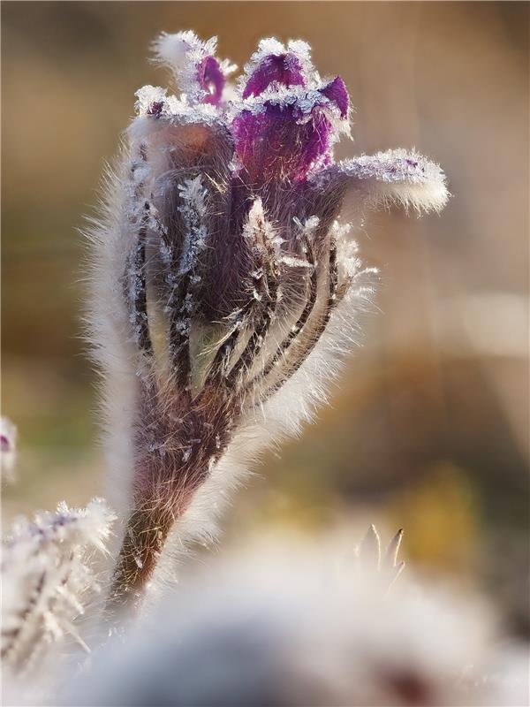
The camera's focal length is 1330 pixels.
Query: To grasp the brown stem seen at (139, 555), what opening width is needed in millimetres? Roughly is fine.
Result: Width-wise, the brown stem seen at (139, 555) comes in at 4 millimeters.
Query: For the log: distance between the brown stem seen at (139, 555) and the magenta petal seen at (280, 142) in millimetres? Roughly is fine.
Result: From the brown stem seen at (139, 555) to the magenta petal seen at (280, 142) it is 45 millimeters.
